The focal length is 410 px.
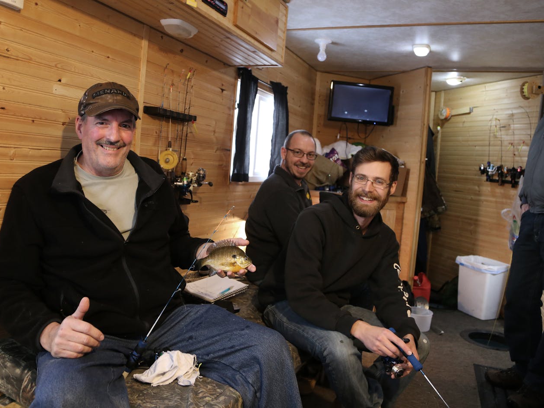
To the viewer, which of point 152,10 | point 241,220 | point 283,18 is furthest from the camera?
point 241,220

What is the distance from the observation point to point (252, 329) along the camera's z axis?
5.40 feet

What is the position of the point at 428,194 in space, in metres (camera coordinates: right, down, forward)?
(1.86, -0.11, 4.90)

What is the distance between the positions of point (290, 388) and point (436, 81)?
4.52 metres

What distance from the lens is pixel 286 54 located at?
429cm

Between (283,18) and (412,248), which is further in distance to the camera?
(412,248)

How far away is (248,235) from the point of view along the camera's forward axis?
259 cm

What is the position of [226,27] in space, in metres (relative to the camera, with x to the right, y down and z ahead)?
(-0.25, -1.00, 2.35)

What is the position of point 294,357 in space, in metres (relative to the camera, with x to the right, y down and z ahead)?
(0.10, 0.67, 1.81)

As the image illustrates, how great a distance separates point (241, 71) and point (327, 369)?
257 cm

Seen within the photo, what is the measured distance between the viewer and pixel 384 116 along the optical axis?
15.8 ft

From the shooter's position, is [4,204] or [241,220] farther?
[241,220]

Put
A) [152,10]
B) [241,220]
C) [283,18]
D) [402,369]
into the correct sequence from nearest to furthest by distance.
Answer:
[402,369]
[152,10]
[283,18]
[241,220]

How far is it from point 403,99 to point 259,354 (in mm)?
4068

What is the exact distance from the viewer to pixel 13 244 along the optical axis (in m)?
1.45

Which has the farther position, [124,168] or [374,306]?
[374,306]

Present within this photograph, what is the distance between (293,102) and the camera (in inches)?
179

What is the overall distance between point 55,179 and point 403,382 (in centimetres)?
166

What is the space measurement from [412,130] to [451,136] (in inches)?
34.6

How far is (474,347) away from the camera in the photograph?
11.1ft

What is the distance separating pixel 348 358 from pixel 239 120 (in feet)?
7.77

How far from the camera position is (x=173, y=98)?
2.80 meters

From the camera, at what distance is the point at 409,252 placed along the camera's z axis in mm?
4665
